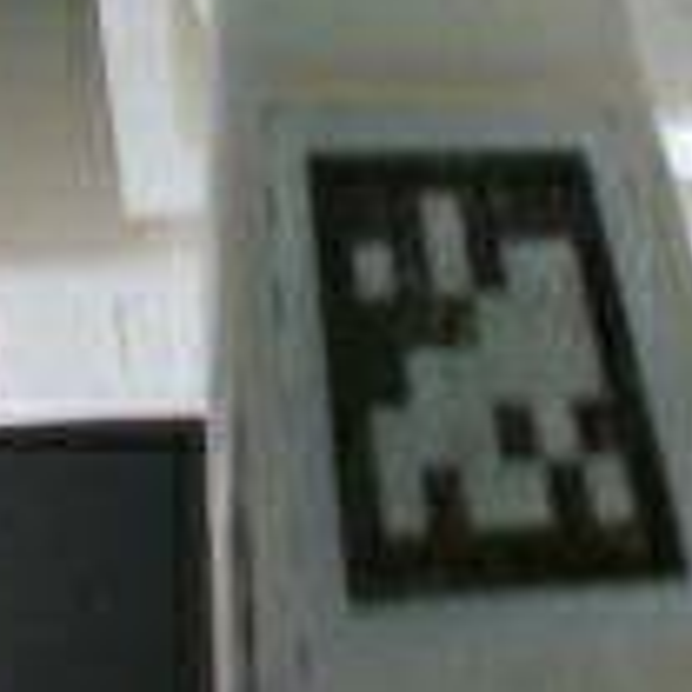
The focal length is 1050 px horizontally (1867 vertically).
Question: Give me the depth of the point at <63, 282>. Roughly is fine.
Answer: It's 13 cm away.

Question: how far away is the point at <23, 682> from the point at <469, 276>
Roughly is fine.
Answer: 20 cm

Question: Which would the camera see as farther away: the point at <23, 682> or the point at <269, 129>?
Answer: My answer is the point at <23, 682>.

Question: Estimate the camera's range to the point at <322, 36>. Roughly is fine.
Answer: Somewhere near 8 cm.

